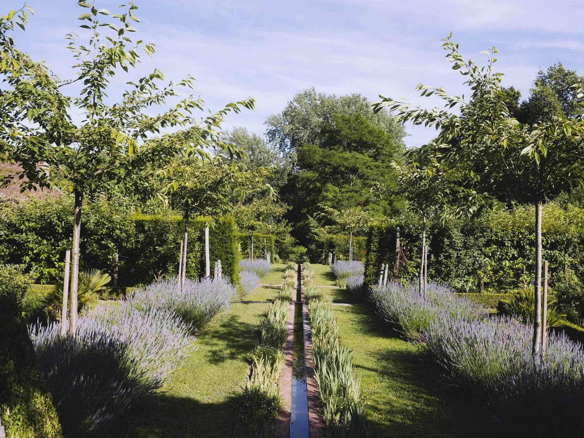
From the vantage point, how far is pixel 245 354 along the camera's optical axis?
7.33m

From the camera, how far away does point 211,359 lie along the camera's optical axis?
275 inches

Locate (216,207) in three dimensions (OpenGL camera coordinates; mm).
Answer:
(-1900, 290, -10977)

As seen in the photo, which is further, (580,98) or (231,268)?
(231,268)

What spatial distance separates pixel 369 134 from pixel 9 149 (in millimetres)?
36031

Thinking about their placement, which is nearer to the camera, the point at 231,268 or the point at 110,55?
the point at 110,55

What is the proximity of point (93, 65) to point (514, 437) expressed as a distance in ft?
20.6

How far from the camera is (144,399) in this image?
5024 millimetres

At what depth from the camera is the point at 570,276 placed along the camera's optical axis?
40.7 ft

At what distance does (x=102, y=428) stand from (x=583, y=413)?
4050 millimetres

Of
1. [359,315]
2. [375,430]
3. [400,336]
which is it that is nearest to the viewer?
[375,430]

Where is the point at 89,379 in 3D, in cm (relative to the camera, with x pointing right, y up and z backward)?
(-188, -149, -405)

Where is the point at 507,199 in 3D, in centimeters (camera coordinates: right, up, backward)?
(316, 29, -632)

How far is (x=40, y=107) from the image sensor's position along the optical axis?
507 centimetres

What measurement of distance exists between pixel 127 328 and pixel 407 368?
168 inches

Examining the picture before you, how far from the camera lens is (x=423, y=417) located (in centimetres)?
501

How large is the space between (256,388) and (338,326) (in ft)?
14.7

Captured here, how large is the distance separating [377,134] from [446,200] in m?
30.7

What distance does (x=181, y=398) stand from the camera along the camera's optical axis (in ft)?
17.5

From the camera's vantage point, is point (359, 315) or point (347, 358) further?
point (359, 315)

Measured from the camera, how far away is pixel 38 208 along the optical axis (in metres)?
12.9

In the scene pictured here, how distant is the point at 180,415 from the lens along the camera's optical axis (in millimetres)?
4816

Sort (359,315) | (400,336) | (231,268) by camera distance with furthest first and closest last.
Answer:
(231,268) → (359,315) → (400,336)
